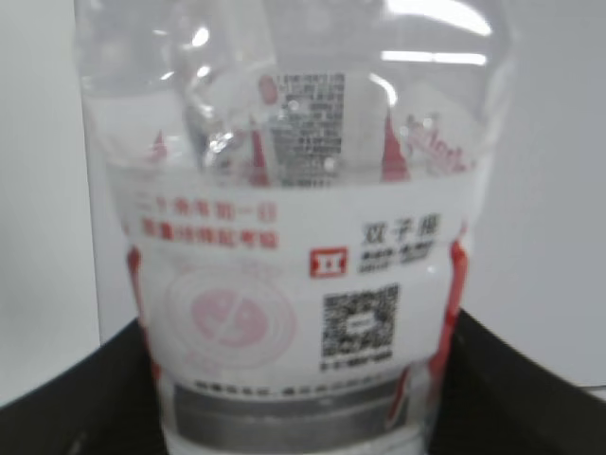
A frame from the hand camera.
depth from camera for the spot at pixel column 79, row 52
(in centimeters) Return JSON.
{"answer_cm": 35.4}
depth from camera for the spot at pixel column 464, row 27
(in centimeters) Return JSON.
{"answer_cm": 31.3}
depth from camera for the spot at pixel column 514, row 267
(in centimeters) Return JSON.
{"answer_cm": 30.0}
depth from camera for the spot at pixel column 554, row 13
(in centimeters) Return JSON.
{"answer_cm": 30.5}
depth from camera for the spot at pixel column 491, row 405
(in centimeters) Return JSON.
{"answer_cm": 6.7}
depth from camera for the spot at pixel column 298, row 16
(in centimeters) Return JSON.
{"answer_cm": 31.7}
What is the distance between the camera and the spot at pixel column 38, row 200? (in centimeters) Return JSON.
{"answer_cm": 30.1}
